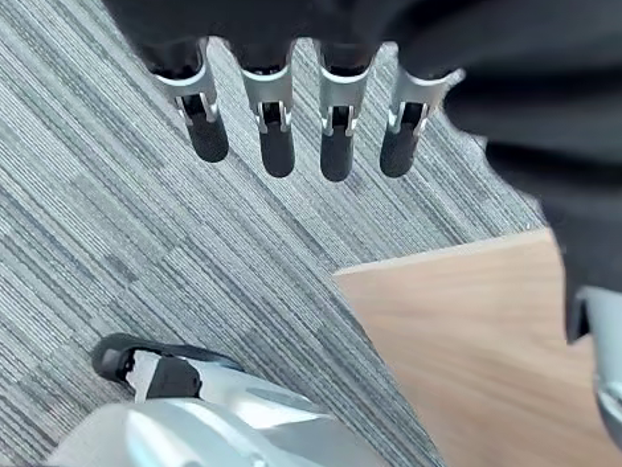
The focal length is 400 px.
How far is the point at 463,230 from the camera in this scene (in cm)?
67.1

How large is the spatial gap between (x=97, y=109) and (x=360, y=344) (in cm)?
49.1

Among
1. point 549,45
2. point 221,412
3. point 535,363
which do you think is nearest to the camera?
point 549,45

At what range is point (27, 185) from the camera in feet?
1.685

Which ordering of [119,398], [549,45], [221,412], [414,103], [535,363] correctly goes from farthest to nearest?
[119,398] → [535,363] → [221,412] → [414,103] → [549,45]

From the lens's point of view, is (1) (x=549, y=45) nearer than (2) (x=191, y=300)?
Yes

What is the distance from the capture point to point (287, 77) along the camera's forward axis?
0.445 feet

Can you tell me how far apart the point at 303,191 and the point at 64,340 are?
0.368m

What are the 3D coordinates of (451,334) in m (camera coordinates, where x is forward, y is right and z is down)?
(0.333, 0.120, 0.085)

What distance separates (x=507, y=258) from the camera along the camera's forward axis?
23.7 centimetres

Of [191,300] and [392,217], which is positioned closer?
[191,300]

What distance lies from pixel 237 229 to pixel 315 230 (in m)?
0.116

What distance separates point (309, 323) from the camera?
58.2cm

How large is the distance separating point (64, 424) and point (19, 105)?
40.0 centimetres

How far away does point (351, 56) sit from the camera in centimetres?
11.5

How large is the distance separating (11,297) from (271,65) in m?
0.522

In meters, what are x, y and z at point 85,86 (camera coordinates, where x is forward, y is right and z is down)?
(0.546, -0.297, -0.193)

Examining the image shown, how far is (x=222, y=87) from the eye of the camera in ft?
1.948

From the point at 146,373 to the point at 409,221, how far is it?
0.437 m

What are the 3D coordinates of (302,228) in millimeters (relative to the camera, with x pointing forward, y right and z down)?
(598, -12, -8)

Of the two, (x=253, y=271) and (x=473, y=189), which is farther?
(x=473, y=189)

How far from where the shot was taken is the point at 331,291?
0.597 m

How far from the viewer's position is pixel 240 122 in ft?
1.951
